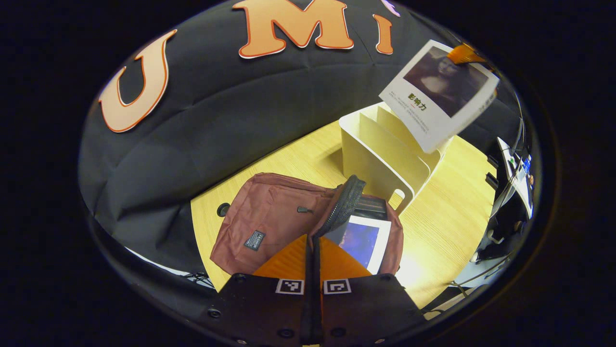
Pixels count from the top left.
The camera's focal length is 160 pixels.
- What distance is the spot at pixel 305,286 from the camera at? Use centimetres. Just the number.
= 6.3
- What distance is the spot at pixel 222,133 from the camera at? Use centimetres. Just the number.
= 34.2
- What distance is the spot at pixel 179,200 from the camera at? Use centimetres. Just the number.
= 39.7
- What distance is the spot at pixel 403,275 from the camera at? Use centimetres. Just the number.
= 22.7
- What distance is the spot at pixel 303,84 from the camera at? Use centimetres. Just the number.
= 37.5
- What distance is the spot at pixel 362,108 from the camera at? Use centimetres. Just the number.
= 63.5
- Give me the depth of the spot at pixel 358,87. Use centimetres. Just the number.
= 50.7
